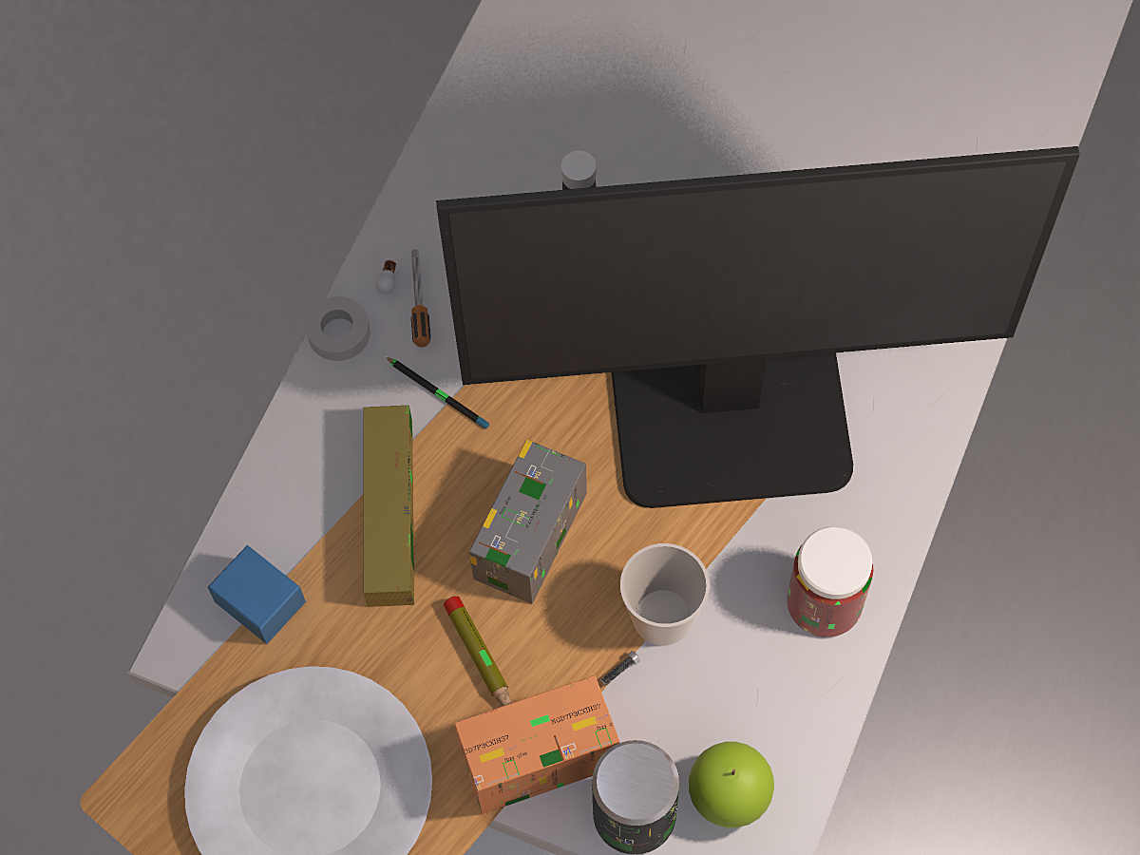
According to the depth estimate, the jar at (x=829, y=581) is 1.9m from the camera.
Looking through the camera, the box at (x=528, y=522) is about 2.0m away.
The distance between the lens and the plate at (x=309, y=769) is 1.9m.
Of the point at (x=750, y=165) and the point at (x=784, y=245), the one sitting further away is the point at (x=750, y=165).
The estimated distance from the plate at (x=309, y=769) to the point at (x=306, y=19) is 1.5m.
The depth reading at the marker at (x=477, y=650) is 2.0m.
